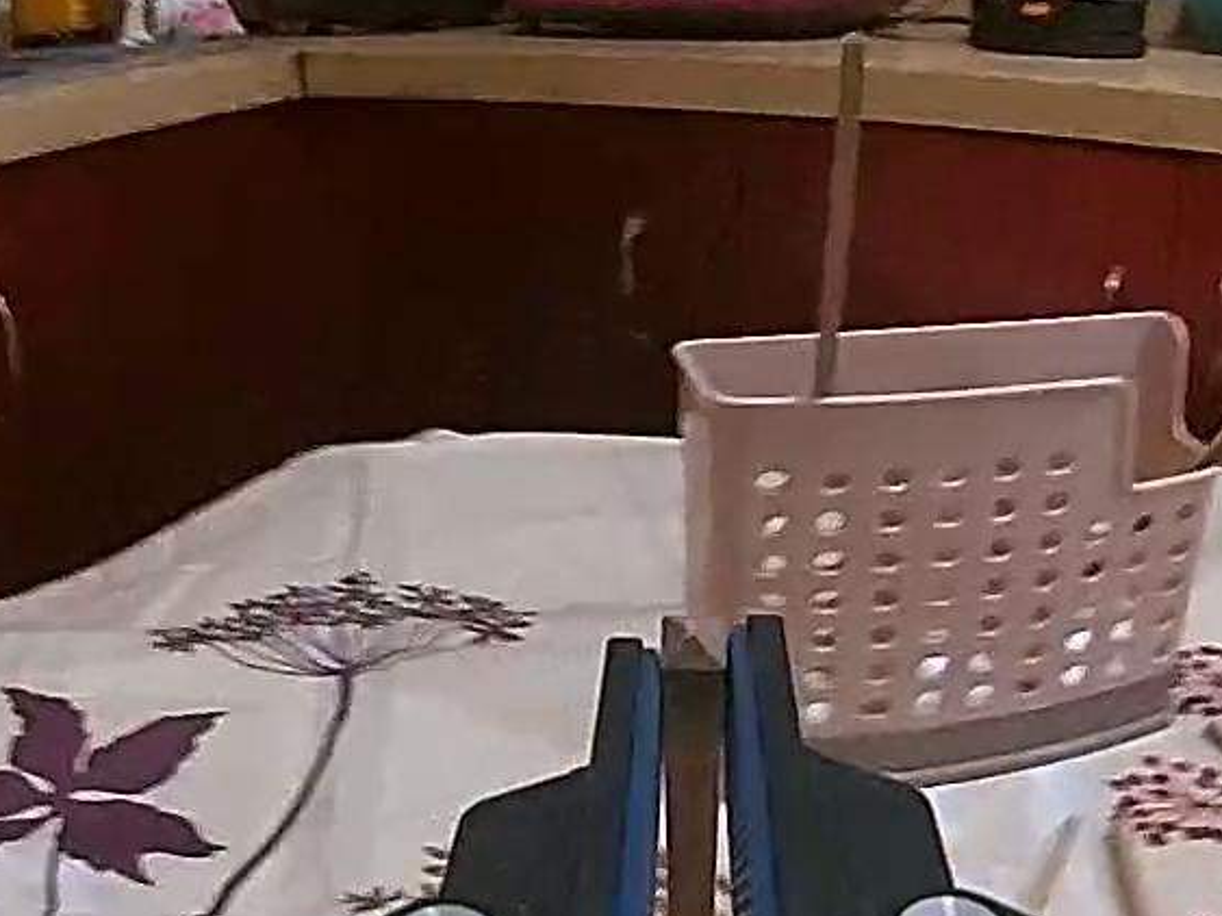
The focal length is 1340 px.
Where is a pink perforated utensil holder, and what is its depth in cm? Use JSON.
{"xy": [956, 552], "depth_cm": 41.7}
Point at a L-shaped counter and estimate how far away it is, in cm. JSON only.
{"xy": [1118, 85], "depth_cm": 82.2}
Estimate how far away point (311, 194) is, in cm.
112.4
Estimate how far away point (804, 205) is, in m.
0.941
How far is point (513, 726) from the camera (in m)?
0.475
